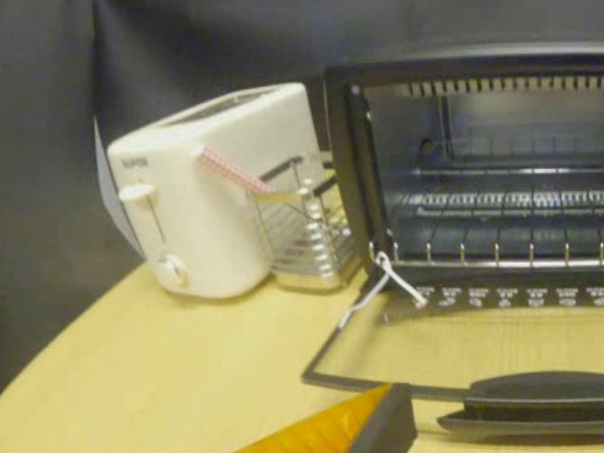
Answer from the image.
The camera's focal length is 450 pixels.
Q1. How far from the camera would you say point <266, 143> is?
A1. Point <266, 143> appears at a camera distance of 42.7 centimeters.

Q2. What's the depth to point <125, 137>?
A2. The distance from the camera to point <125, 137> is 39.6 centimeters.

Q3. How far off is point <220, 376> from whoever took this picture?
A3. Point <220, 376> has a depth from the camera of 34.0 centimeters.

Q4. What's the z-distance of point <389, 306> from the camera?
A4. The range from the camera to point <389, 306> is 35.0 centimeters.

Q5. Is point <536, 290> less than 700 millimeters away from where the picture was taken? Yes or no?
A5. yes

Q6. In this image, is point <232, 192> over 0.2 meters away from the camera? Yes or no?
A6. yes

